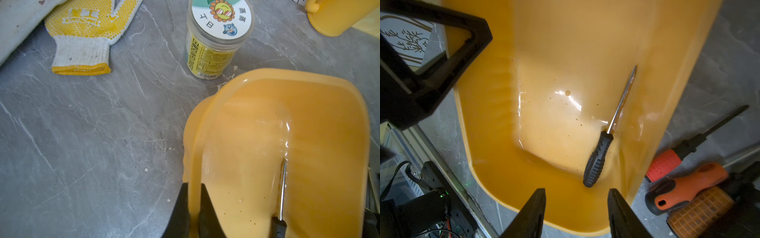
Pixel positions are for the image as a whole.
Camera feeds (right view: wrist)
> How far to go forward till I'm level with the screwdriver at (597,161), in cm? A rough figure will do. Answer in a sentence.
Moving straight along its axis, the tool tip reaches the level of the screwdriver at (597,161) after 6 centimeters.
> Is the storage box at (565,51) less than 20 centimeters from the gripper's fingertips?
Yep.
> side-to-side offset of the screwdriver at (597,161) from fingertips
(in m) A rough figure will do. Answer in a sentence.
Lining my fingers up with the screwdriver at (597,161) takes a sideways move of 0.03 meters to the right.
